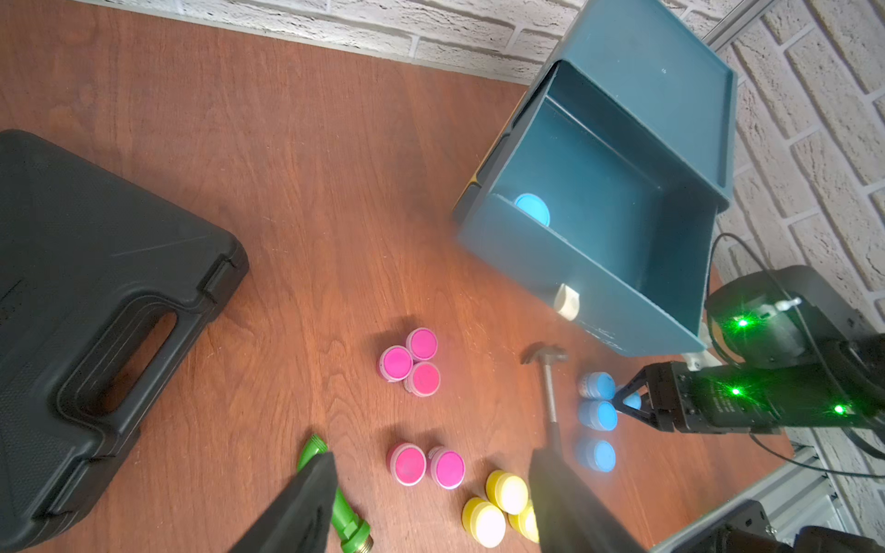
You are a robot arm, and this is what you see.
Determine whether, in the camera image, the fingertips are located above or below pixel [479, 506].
Above
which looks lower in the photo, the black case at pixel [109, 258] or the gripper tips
The gripper tips
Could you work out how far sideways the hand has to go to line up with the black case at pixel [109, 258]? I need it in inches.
Left: 9.9 in
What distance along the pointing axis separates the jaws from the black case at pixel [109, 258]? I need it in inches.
6.3 in
